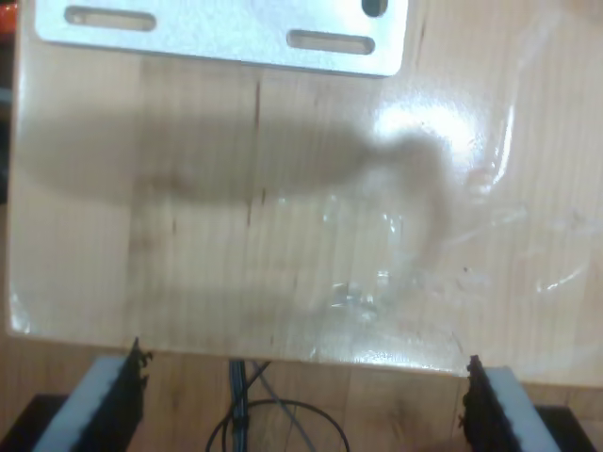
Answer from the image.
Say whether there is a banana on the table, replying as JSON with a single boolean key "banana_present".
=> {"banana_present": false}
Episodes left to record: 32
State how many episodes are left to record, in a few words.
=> 32 episodes
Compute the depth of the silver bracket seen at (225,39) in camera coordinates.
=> Its depth is about 20.8 cm.
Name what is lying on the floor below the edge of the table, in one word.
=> Cables
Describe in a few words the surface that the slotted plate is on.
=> A glossy, light wooden tabletop
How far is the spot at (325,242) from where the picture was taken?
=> The camera is 22.5 cm from the spot at (325,242).
